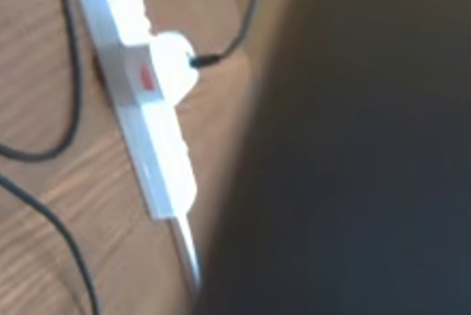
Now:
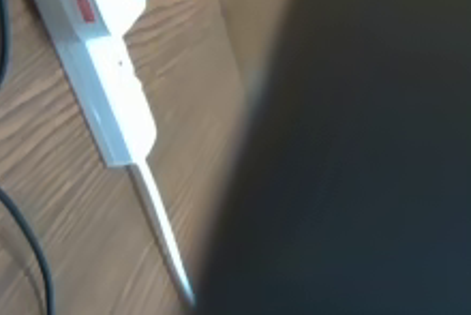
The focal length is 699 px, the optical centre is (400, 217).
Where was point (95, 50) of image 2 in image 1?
[149, 115]
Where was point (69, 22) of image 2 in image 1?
[131, 90]
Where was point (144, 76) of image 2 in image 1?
[188, 138]
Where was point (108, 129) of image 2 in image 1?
[155, 185]
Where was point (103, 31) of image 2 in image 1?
[159, 98]
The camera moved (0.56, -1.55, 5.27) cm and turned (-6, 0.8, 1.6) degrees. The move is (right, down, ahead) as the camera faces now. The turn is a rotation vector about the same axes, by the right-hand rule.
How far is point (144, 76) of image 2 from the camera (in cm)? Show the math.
In image 1: (188, 138)
Lens distortion: small
With the camera's turn undone = (188, 138) rotated by (6, -0.8, -1.6) degrees = (170, 68)
Shift in x = 170 − 144 = 26 px
Pixels from centre = 170 − 400 = -230 px
Depth = (focal length × move right − pixels from centre × move ahead) / shift = (699 × 0.56 − (-230) × 5.27) / 26 = (391.44 − (-1212.1)) / 26 = 1603.54 / 26 = 61.7 cm
